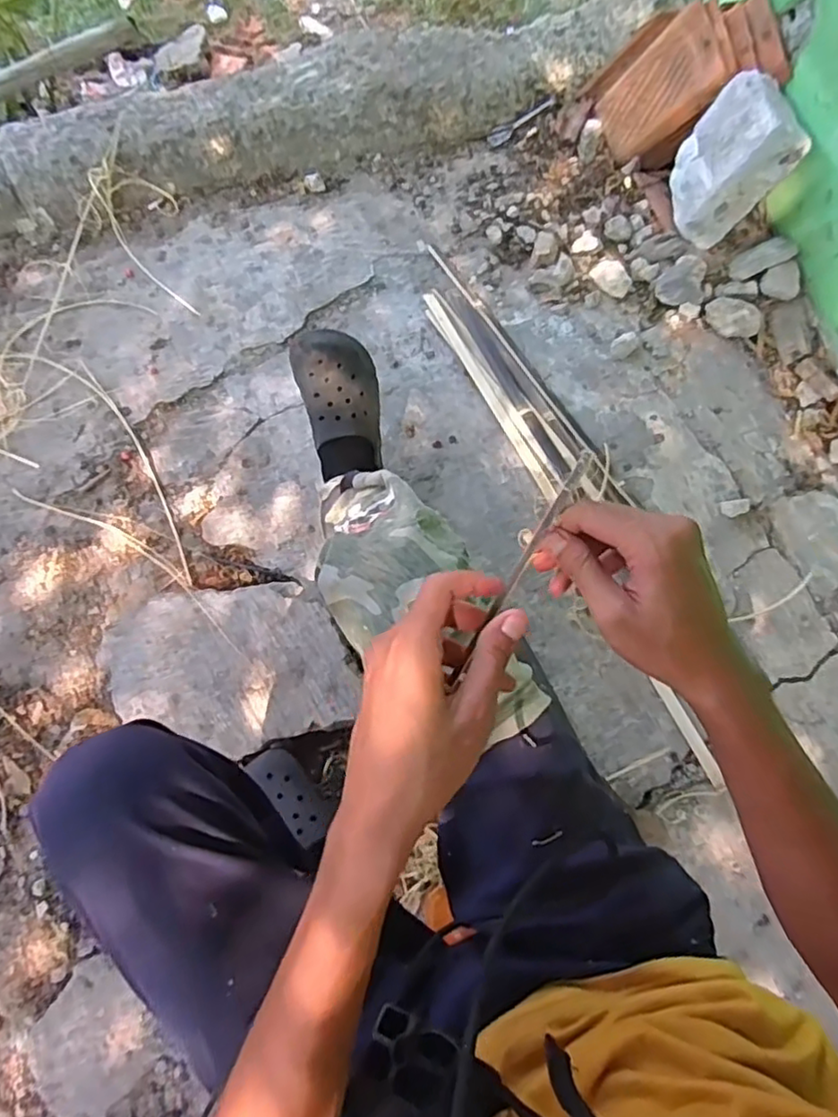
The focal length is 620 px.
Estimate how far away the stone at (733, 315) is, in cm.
119.4
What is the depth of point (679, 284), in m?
1.18
